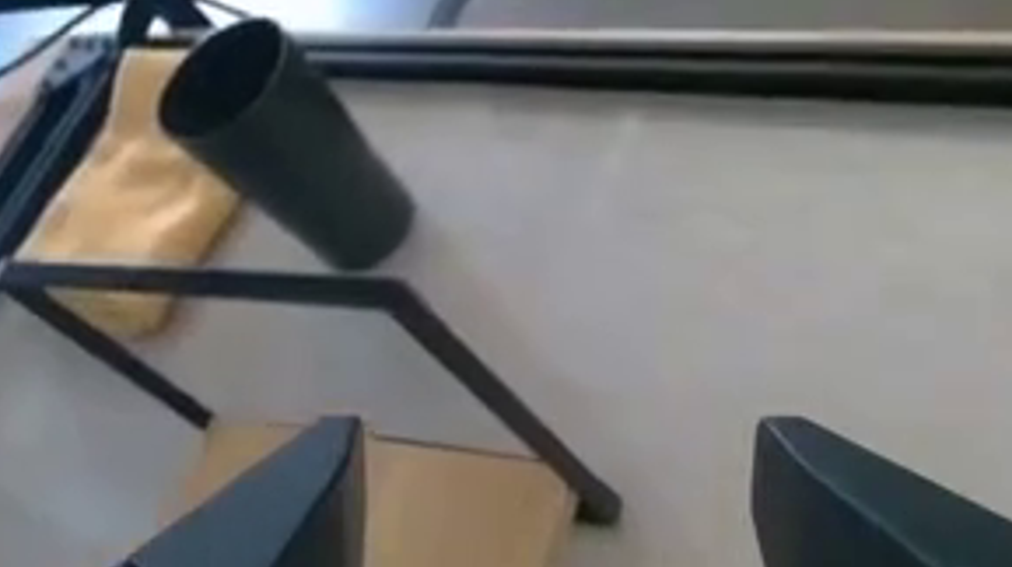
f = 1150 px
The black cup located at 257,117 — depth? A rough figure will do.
52 centimetres.
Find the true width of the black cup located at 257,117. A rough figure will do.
6 centimetres.
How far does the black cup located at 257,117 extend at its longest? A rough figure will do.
15 centimetres.
